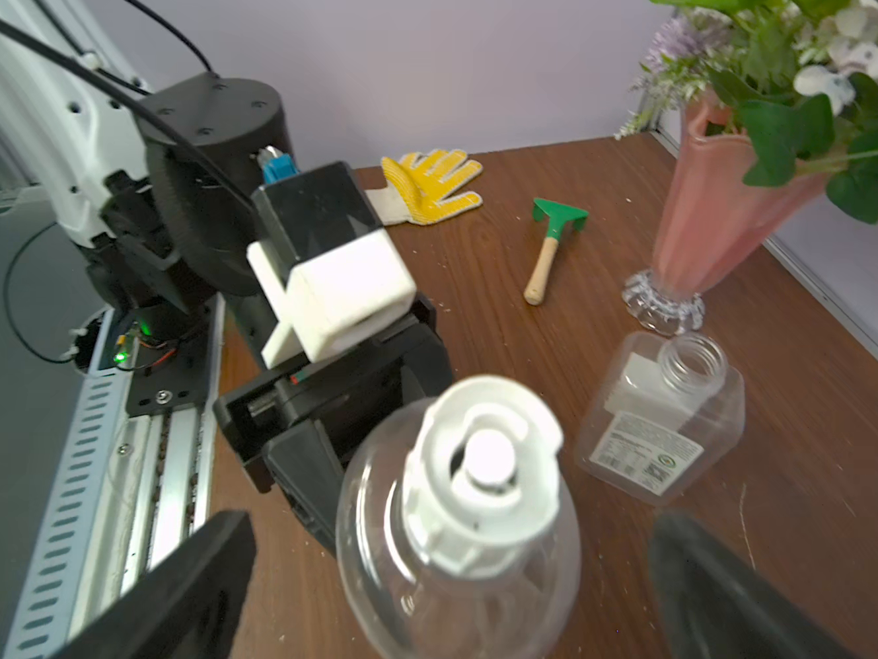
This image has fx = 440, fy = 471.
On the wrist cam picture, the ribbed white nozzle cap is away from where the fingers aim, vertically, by 2.4 centimetres up.
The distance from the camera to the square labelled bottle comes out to 31.6 centimetres.
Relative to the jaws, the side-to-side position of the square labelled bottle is 16.1 centimetres right.
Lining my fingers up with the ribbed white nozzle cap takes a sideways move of 0.9 centimetres right.
